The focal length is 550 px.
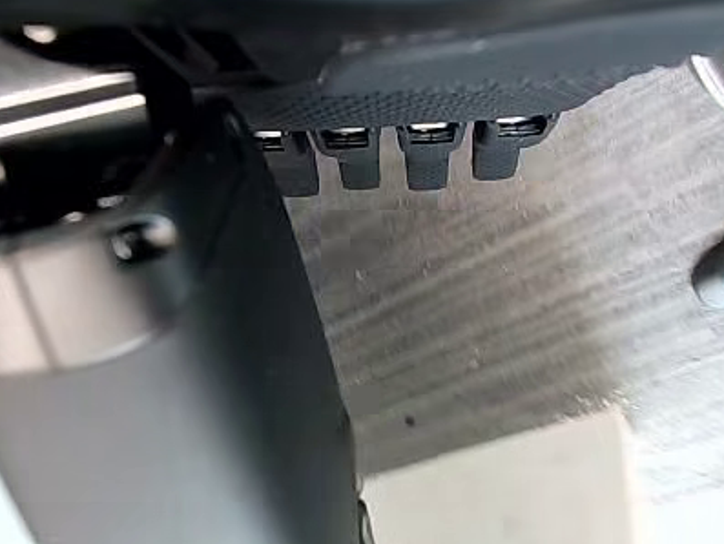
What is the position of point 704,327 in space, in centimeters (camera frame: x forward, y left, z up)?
(62.9, -40.1, -6.6)

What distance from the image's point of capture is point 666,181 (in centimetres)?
56.6

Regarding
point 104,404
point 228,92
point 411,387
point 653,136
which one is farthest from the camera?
point 411,387

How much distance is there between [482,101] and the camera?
0.075m

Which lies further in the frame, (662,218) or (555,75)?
(662,218)

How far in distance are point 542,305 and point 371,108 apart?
62.1 cm

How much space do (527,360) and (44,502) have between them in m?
0.689

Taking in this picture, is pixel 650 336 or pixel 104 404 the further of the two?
pixel 650 336

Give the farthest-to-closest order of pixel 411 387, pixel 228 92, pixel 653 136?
pixel 411 387 > pixel 653 136 > pixel 228 92

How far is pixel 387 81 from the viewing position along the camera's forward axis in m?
0.065

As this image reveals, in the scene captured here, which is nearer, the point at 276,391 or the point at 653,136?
the point at 276,391

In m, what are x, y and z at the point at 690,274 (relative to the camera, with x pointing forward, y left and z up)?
(0.605, -0.370, -0.004)

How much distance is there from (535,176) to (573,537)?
0.370 meters

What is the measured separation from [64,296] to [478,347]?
2.239 feet

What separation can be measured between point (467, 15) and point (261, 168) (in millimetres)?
34

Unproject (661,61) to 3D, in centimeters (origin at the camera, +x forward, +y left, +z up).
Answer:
(6.0, -3.4, 2.4)

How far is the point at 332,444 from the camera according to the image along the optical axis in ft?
0.271

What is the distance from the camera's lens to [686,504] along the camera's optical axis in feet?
2.429

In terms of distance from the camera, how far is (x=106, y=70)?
5.3 cm

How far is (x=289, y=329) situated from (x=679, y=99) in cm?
58.8

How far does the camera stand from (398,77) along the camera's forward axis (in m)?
0.064

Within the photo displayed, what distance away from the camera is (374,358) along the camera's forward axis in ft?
2.398

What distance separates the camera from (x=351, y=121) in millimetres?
83
